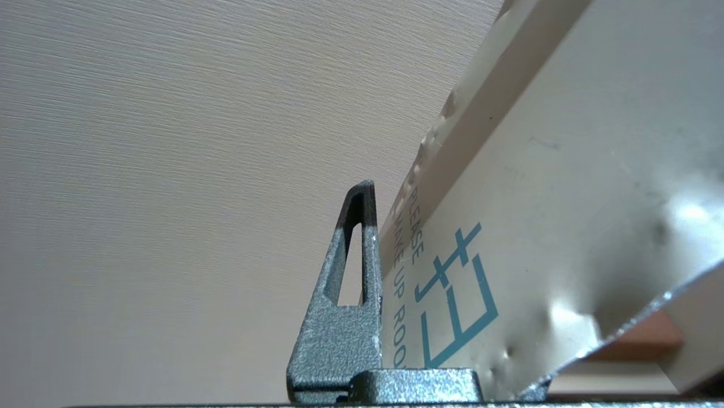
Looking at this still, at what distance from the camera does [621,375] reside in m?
0.724

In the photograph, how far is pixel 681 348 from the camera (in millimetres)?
739

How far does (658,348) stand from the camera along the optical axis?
730 mm

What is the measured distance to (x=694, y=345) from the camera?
28.25 inches

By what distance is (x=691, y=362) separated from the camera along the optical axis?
2.358 feet
